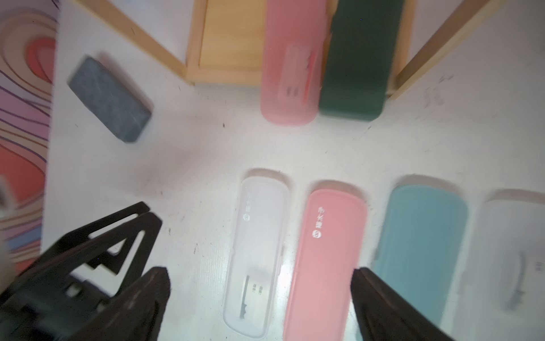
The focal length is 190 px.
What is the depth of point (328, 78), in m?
0.22
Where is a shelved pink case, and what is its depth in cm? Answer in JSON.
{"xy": [290, 64], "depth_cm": 24.1}
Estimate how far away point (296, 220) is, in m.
0.28
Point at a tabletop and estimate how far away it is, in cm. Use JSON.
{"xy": [191, 153], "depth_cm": 32.4}
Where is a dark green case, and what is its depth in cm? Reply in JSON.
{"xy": [357, 58], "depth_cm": 21.4}
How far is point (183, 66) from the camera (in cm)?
29.4
